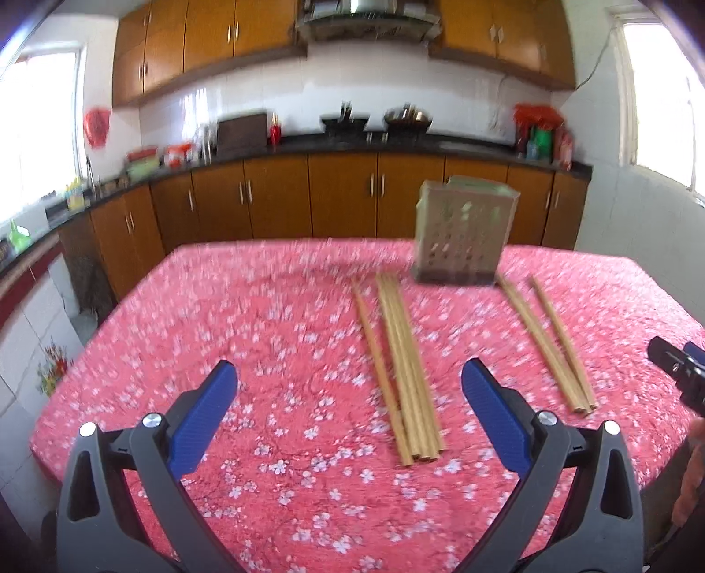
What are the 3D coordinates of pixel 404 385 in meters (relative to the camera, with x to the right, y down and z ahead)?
(0.046, 0.083, 0.218)

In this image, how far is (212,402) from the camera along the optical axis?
0.082 metres

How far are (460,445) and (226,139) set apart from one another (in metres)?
2.151

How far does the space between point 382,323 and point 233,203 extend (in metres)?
1.445

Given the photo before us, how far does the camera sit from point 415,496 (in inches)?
5.42

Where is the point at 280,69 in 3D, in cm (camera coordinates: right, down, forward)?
(-50.5, -156.4, 142.7)

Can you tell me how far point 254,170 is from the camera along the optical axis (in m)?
1.325

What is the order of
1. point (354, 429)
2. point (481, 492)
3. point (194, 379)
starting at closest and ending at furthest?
point (481, 492)
point (354, 429)
point (194, 379)

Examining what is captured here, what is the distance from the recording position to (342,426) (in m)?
0.190

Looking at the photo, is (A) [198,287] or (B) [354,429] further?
(A) [198,287]

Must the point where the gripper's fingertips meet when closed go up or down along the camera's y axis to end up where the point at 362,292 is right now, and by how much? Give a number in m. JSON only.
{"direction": "up", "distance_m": 0.028}

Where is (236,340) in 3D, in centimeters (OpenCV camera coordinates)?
(-12.3, 5.7, 26.9)

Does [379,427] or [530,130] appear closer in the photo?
[379,427]

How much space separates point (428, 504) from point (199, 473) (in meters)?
0.164

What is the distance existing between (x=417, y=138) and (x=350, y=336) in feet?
5.141

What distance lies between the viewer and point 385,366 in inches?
9.59

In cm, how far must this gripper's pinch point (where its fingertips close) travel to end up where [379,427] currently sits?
9.6

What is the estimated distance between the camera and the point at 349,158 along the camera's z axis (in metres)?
1.297

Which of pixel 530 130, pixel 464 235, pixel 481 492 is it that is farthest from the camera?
pixel 530 130

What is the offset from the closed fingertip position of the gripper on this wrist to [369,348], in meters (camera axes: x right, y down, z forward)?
(0.019, 0.026, 0.133)

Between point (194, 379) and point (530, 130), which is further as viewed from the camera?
point (530, 130)

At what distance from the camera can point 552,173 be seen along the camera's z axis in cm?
123.0

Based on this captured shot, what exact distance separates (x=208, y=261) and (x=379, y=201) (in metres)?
1.150

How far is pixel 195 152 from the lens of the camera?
1.656 metres

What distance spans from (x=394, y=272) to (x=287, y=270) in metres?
0.158

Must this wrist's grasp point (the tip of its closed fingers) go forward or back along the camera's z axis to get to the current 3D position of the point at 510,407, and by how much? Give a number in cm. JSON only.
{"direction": "back", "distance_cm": 6.0}

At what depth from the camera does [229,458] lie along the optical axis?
15.8 cm
